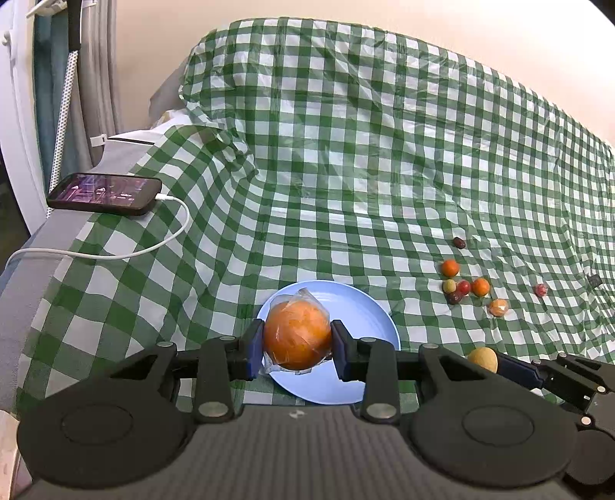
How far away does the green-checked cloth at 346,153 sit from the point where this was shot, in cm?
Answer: 63.8
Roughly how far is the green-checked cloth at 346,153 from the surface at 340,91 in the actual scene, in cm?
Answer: 15.3
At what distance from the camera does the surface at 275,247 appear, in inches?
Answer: 20.3
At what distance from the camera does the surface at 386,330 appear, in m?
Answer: 0.390
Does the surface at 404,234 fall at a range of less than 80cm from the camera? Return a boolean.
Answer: true
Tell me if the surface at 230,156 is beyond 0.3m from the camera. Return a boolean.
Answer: true
